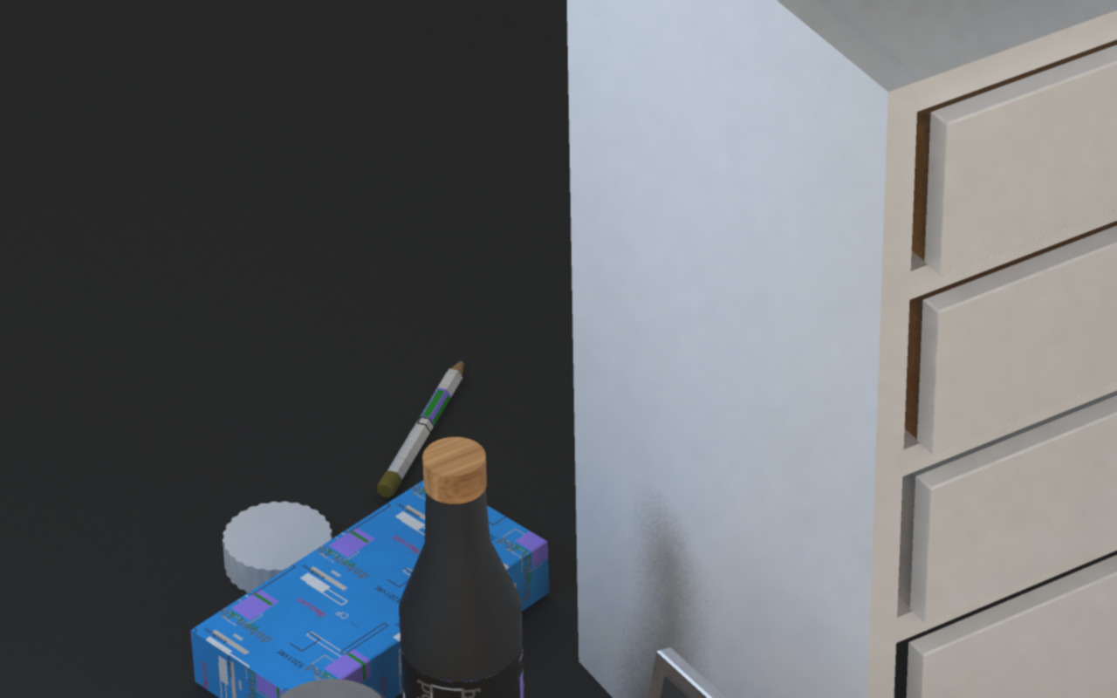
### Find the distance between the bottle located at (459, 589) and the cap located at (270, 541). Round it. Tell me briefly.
Looks like 0.3 m.

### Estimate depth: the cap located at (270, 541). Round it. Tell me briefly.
Estimated at 2.4 m.

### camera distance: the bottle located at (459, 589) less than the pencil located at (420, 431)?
yep

